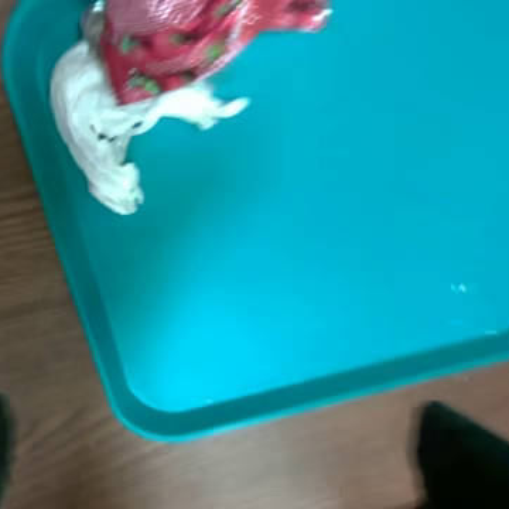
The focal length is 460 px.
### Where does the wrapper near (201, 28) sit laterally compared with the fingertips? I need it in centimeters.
0.6cm to the left

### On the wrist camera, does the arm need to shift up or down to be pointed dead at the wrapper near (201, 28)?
Up

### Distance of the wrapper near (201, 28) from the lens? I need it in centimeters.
Around 22.7cm

